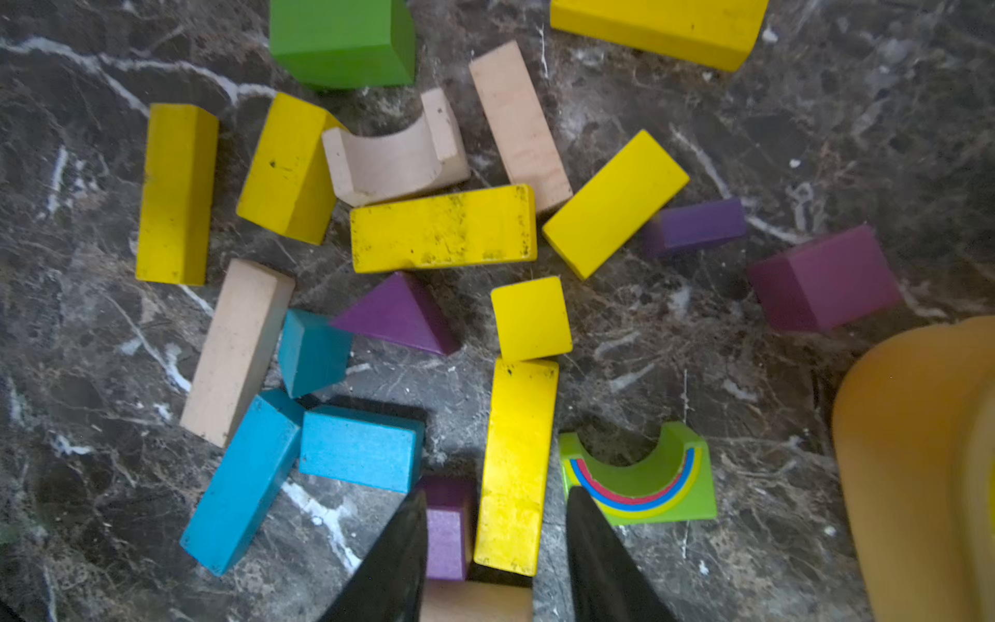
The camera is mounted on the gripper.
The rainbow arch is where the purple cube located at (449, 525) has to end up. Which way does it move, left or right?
right
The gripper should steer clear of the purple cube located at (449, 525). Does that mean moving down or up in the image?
up
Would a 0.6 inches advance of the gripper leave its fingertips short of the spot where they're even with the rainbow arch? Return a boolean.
true
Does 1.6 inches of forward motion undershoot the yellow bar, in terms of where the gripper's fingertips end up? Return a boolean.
true
